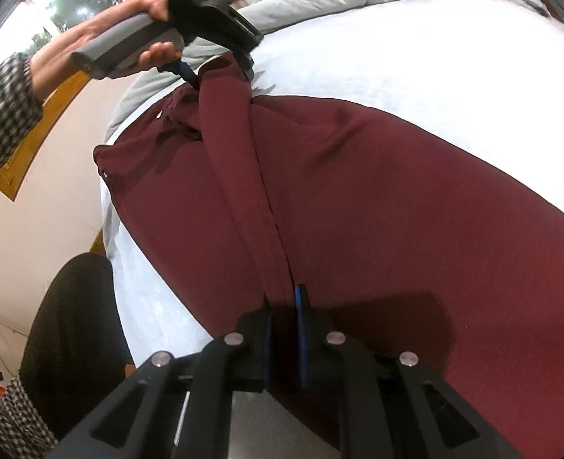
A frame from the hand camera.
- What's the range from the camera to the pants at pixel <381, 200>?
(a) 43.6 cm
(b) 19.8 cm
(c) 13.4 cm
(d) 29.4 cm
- (c) 13.4 cm
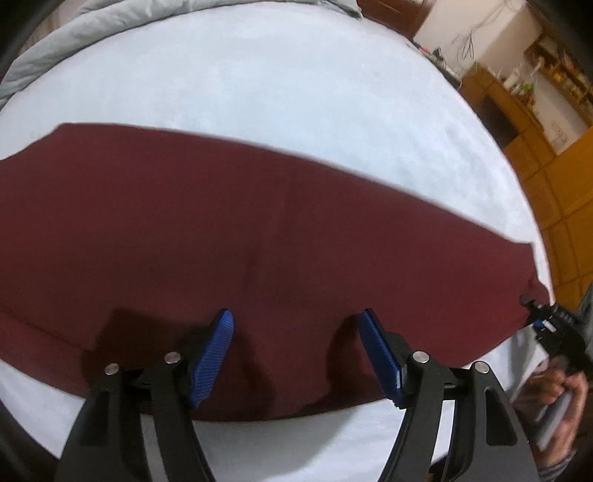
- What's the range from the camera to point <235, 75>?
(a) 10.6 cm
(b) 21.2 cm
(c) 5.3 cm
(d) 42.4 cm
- (b) 21.2 cm
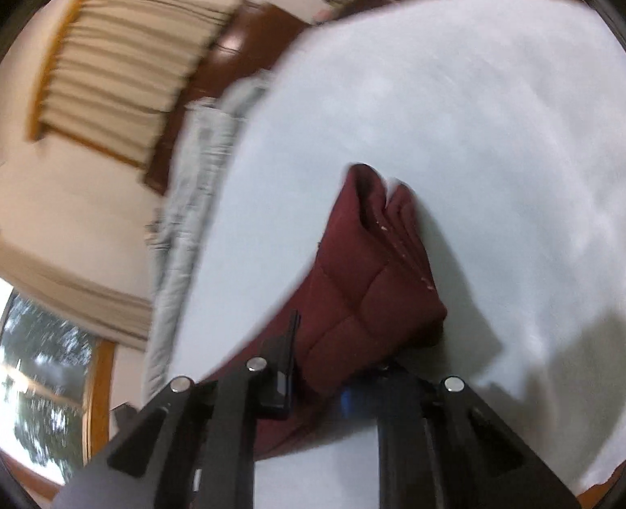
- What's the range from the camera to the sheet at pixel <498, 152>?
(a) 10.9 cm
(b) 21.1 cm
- (a) 10.9 cm
